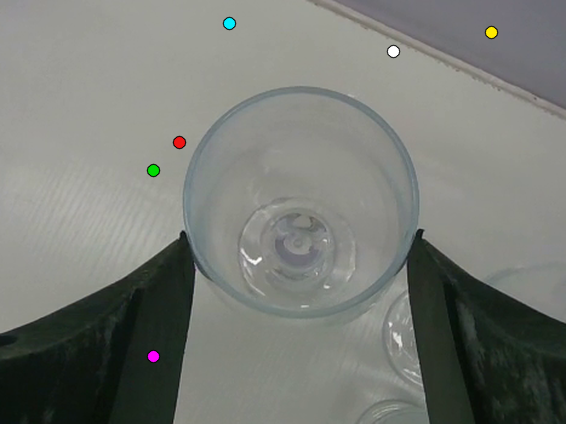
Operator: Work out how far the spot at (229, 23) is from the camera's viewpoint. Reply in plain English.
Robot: 35 centimetres.
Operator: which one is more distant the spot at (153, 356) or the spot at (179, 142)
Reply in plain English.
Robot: The spot at (179, 142) is farther.
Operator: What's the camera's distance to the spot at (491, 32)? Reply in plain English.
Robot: It's roughly 30 centimetres from the lens.
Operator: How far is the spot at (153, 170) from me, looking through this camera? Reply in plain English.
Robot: Around 33 centimetres.
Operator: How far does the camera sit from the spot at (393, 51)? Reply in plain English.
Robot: About 34 centimetres.
